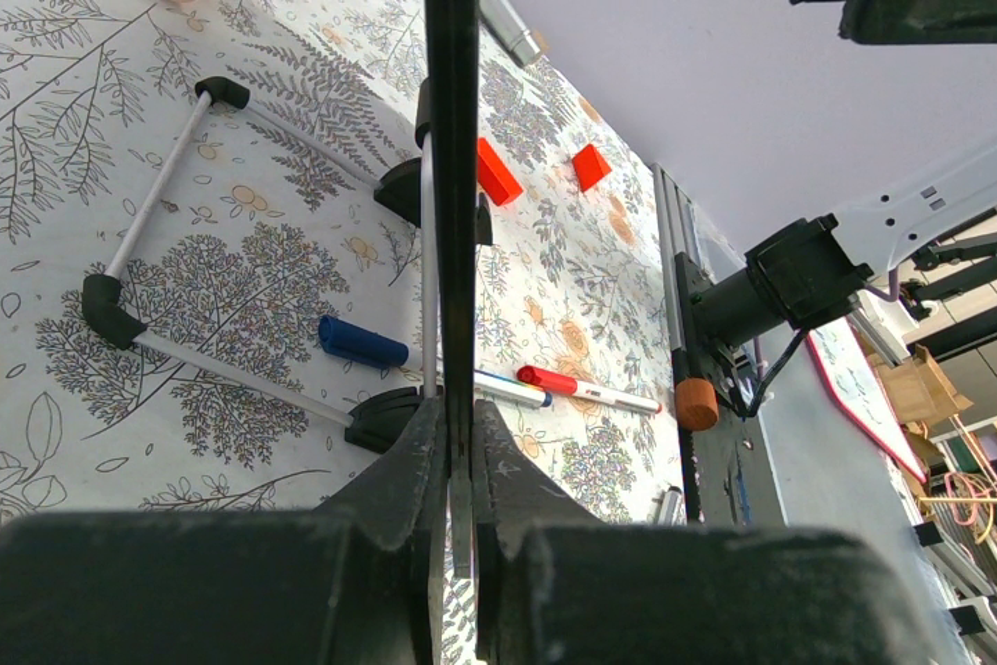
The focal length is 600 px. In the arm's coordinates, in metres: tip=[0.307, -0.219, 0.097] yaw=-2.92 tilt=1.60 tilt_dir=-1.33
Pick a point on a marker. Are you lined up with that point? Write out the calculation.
Marker: pixel (555, 381)
Going straight down, the gripper lands at: (292, 530)
Offset right in the image ≈ 0.134 m
Offset up in the image ≈ 0.125 m
Image right, in the arm's axes = (cos(yaw), sin(yaw)) = (cos(-2.92), sin(-2.92)) = (-0.976, -0.220)
Image up, in the arm's axes = (-sin(yaw), cos(yaw)) = (0.220, -0.976)
Move = offset right · image right + offset up · image up = 0.134 · (-0.976, -0.220) + 0.125 · (0.220, -0.976) = (-0.103, -0.151) m
New position = tip + move = (0.307, -0.219) + (-0.103, -0.151) = (0.204, -0.370) m
Distance to move = √((-0.103)² + (-0.151)²) = 0.183 m
Lined up (within 0.02 m)? 0.183 ≥ 0.02, so no
